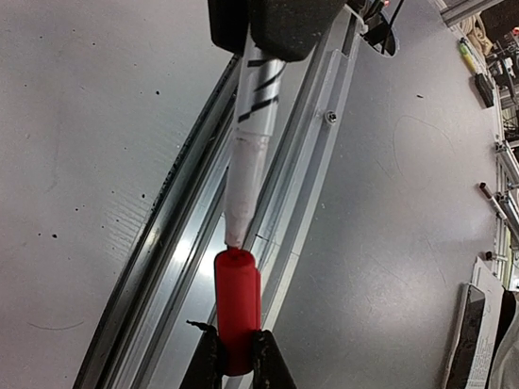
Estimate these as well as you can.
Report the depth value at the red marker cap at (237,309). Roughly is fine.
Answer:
0.08m or so.
